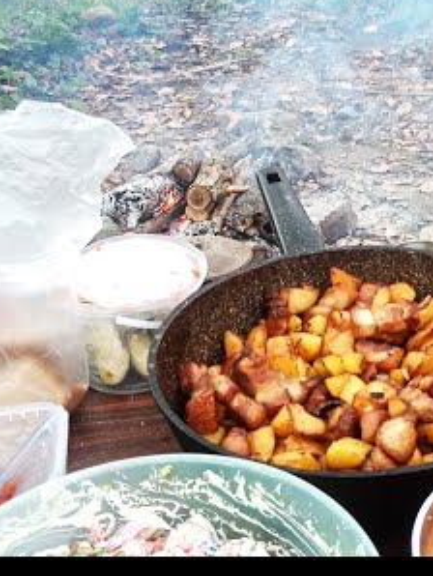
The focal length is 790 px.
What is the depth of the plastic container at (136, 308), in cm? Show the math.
Opposite edges: (137, 233), (137, 393)
Actual size ≈ 13.5 cm
Size in pixels = 393 − 233 = 160 px
Depth = focal length × actual size / size in pixels = 790 × 13.5 / 160 = 66.7 cm
